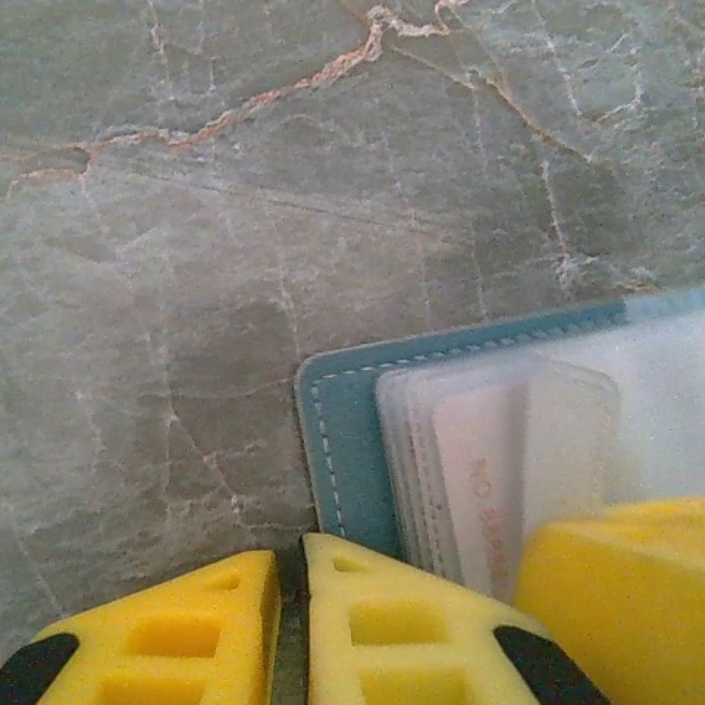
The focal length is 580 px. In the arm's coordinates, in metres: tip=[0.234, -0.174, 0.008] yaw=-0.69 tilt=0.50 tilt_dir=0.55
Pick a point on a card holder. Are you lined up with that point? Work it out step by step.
Card holder: pixel (338, 426)
Going straight down, the gripper lands at: (285, 564)
Error right in the image: about 0.009 m
Error up in the image: about 0.023 m
Image right, in the arm's axes = (cos(yaw), sin(yaw)) = (cos(-0.69), sin(-0.69)) = (0.771, -0.637)
Image up, in the arm's axes = (-sin(yaw), cos(yaw)) = (0.637, 0.771)
Move = error right * image right + error up * image up = 0.009 * (0.771, -0.637) + 0.023 * (0.637, 0.771) = (0.022, 0.012) m
Target = tip + move = (0.234, -0.174) + (0.022, 0.012) = (0.256, -0.162) m
Distance to move = sqrt(0.022^2 + 0.012^2) = 0.025 m
Lined up (within 0.02 m)? 0.025 >= 0.02, so no
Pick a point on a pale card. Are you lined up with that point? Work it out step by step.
Pale card: pixel (485, 470)
Going straight down, the gripper lands at: (285, 564)
Error right in the image: about 0.030 m
Error up in the image: about 0.016 m
Image right, in the arm's axes = (cos(yaw), sin(yaw)) = (cos(-0.69), sin(-0.69)) = (0.771, -0.637)
Image up, in the arm's axes = (-sin(yaw), cos(yaw)) = (0.637, 0.771)
Move = error right * image right + error up * image up = 0.030 * (0.771, -0.637) + 0.016 * (0.637, 0.771) = (0.033, -0.007) m
Target = tip + move = (0.234, -0.174) + (0.033, -0.007) = (0.267, -0.181) m
Distance to move = sqrt(0.033^2 + (-0.007)^2) = 0.034 m
Lined up (within 0.02 m)? 0.034 >= 0.02, so no
